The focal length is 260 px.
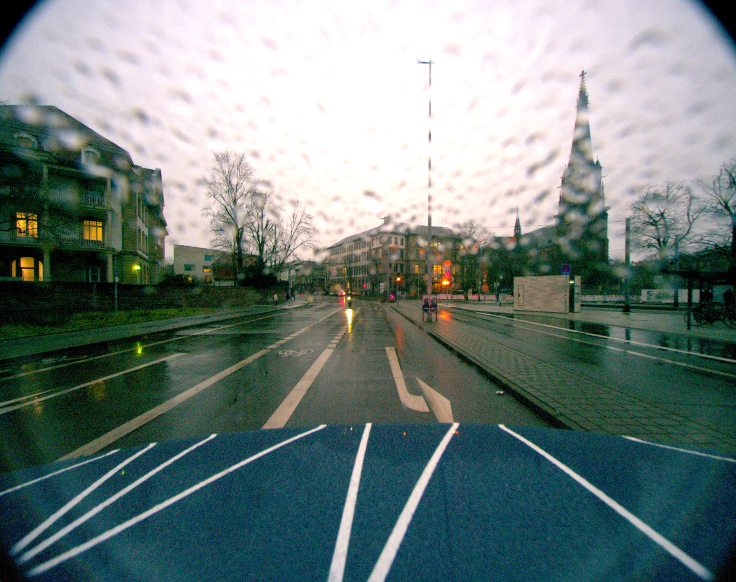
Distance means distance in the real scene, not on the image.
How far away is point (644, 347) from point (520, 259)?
70.5 meters

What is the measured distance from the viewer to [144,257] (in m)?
35.3

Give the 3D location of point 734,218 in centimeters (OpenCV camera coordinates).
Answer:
(5264, -1086, 3731)

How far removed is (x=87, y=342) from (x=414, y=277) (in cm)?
6967

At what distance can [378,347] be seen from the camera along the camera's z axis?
25.8 ft

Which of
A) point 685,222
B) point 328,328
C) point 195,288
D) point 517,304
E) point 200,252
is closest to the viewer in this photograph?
point 328,328

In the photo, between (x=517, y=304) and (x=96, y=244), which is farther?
(x=96, y=244)

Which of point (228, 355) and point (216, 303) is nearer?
point (228, 355)

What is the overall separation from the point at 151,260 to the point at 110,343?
41.4 meters

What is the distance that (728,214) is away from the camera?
1444 inches

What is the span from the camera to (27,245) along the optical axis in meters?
24.9

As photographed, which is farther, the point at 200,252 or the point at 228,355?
the point at 200,252

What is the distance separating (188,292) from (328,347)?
23.9m

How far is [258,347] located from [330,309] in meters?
17.1

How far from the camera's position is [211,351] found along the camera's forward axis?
7.94 meters

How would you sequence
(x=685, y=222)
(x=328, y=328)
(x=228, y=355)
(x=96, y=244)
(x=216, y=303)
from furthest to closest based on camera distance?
(x=685, y=222) → (x=96, y=244) → (x=216, y=303) → (x=328, y=328) → (x=228, y=355)

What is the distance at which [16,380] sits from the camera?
5.52 meters

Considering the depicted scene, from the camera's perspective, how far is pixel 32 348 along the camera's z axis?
8036 mm

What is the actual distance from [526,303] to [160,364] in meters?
22.7

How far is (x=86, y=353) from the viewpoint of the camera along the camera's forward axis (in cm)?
805

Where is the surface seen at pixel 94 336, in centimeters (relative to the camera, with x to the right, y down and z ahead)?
(-1056, 165, 992)

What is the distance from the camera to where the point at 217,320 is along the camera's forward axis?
52.4ft

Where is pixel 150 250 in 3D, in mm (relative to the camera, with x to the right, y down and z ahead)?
(-34576, -6791, 40886)
